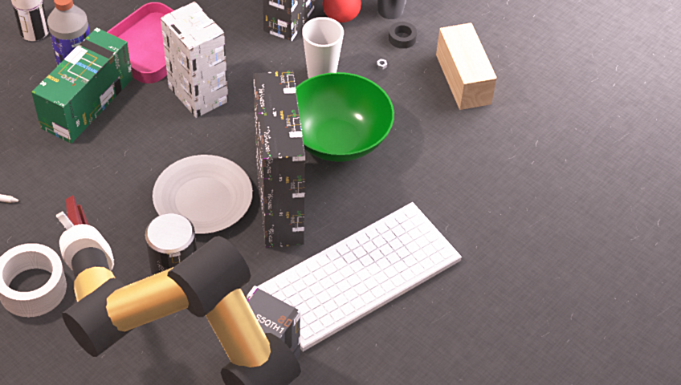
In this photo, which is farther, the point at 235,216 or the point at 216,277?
the point at 235,216

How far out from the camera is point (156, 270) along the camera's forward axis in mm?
1832

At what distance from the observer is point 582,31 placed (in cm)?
224.6

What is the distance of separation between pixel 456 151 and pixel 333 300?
14.83 inches

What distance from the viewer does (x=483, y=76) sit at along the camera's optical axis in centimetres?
207.4

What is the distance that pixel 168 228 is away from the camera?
1804 millimetres

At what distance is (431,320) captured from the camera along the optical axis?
1849mm

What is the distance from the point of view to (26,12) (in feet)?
6.96

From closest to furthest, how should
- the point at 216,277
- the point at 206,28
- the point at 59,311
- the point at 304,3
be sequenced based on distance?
the point at 216,277, the point at 59,311, the point at 206,28, the point at 304,3

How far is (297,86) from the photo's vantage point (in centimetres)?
204.9

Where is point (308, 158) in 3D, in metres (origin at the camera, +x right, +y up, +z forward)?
(-0.054, 0.058, 2.038)

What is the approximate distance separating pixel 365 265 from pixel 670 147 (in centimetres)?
59.5

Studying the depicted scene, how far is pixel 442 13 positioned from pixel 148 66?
0.56m

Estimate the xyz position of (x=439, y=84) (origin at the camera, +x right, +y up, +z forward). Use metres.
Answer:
(0.177, 0.193, 2.152)

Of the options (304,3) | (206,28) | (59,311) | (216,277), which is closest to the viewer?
(216,277)

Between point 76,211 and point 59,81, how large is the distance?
1.259 ft

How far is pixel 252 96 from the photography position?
2119 mm

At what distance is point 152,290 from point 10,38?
0.88 m

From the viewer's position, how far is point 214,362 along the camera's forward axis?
5.881 feet

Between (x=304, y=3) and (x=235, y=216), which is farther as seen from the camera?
(x=304, y=3)

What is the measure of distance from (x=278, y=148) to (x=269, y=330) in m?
0.27

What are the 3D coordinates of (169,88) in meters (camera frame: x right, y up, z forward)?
(-0.301, 0.183, 2.125)

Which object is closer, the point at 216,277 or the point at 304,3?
the point at 216,277
